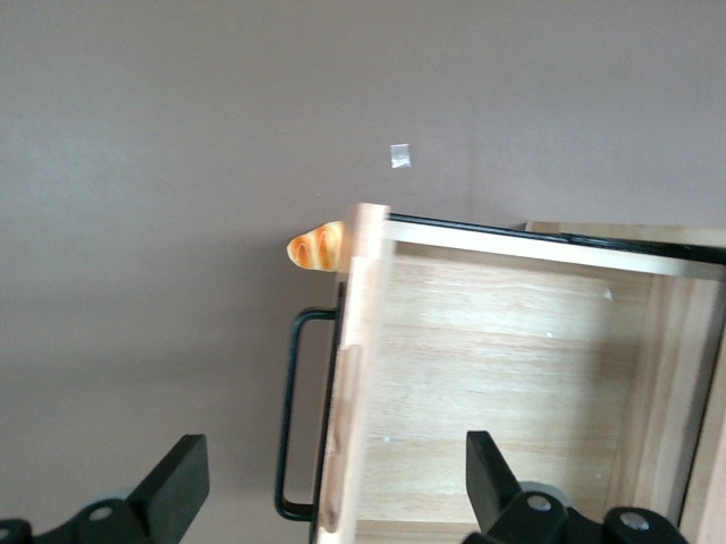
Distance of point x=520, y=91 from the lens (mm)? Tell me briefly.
In camera coordinates, point x=520, y=91 has a depth of 575mm.
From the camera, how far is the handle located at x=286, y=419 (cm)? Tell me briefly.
The handle located at x=286, y=419 lies at roughly 34.2cm from the camera.
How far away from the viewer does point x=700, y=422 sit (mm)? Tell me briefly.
The estimated depth of point x=700, y=422 from the camera is 321mm.
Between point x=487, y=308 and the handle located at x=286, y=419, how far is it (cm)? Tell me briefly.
The real-world distance between the handle located at x=286, y=419 and point x=487, y=308 is approximately 19.2cm.
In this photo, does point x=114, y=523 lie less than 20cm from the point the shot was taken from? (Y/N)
Y
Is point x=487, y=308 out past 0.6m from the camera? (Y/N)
N
